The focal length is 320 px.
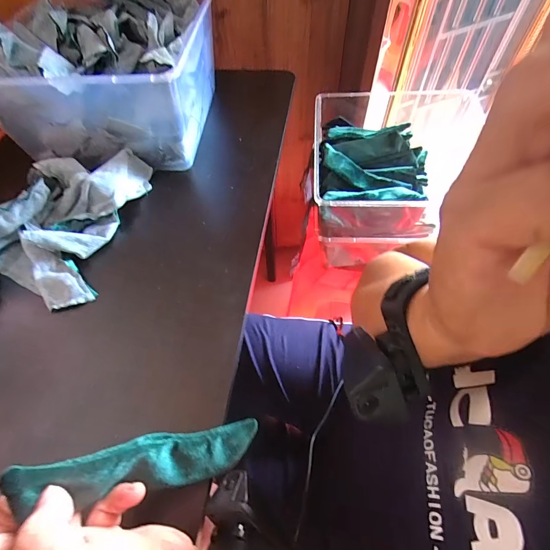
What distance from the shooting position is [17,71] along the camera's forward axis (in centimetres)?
41.8

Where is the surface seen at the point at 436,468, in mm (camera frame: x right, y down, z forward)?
(100, 120, 201)

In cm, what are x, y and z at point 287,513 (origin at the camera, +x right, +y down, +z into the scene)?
(1.6, 32.8, 43.7)

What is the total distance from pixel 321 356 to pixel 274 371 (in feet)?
0.239

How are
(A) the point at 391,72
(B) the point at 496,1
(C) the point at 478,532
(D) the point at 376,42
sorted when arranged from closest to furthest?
(C) the point at 478,532
(B) the point at 496,1
(D) the point at 376,42
(A) the point at 391,72

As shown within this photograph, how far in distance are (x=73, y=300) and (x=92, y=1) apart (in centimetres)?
47.3

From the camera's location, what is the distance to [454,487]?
0.188 m

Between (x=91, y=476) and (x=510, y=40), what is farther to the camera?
(x=510, y=40)

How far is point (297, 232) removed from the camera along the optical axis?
4.192ft

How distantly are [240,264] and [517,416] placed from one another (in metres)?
0.543

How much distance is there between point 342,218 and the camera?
1.877 feet

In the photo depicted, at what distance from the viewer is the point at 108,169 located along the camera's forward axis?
1.382 ft

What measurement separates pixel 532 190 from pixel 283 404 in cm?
44.3

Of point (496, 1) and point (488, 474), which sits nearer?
point (488, 474)

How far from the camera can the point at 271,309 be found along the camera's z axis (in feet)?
3.777

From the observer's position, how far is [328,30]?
97.2cm

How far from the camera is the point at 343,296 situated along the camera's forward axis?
28.91 inches

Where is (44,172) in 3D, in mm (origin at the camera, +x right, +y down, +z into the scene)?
(-303, -133, 412)

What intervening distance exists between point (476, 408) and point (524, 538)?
60 mm

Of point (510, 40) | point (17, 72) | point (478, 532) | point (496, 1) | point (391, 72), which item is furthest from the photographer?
point (391, 72)

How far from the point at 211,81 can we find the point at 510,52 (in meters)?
0.738

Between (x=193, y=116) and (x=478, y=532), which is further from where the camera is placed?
(x=193, y=116)

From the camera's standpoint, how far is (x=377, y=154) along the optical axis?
0.638 m
